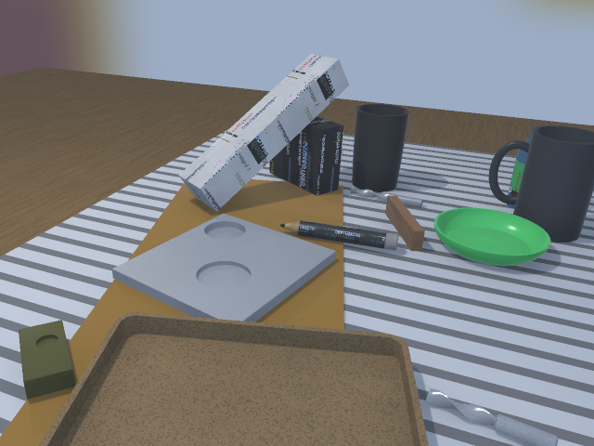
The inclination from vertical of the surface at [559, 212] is 0 degrees.
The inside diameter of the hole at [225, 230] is 0.046 metres.
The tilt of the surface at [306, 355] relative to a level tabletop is 0 degrees.
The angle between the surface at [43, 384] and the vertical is 0 degrees.
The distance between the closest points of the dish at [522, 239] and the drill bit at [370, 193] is 0.054 metres.
